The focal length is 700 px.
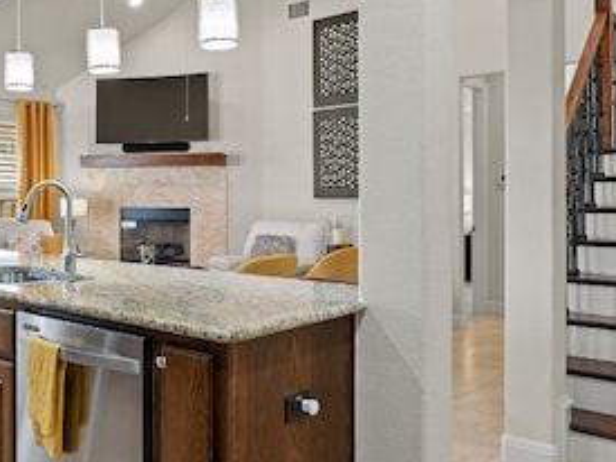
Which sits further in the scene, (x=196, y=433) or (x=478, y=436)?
(x=478, y=436)

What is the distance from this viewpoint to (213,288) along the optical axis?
7.88 ft

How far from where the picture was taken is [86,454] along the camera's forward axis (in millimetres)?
1927

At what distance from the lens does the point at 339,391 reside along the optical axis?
209cm

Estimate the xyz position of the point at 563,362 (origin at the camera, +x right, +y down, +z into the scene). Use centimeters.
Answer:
(108, 57, 343)

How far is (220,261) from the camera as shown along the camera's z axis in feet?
21.9

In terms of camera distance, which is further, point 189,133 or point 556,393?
point 189,133

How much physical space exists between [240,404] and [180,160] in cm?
640

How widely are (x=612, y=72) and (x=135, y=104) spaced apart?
4.92 m

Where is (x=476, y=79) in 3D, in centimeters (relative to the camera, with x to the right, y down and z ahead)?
(166, -157, 773)

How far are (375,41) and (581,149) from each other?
272 cm

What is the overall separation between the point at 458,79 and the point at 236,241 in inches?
110

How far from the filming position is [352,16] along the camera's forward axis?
7265 mm

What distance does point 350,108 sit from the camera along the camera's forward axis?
23.6 feet

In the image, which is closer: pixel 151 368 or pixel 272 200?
pixel 151 368

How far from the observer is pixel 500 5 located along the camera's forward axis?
6.68m

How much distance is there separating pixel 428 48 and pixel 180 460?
1.31 m

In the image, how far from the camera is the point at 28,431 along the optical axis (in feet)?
6.88

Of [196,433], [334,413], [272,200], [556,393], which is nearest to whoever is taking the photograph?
[196,433]

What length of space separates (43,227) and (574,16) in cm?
540

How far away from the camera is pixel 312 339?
1960 mm

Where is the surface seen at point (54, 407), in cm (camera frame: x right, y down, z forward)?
(-73, 51, 193)

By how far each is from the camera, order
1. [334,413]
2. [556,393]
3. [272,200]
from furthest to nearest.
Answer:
[272,200]
[556,393]
[334,413]
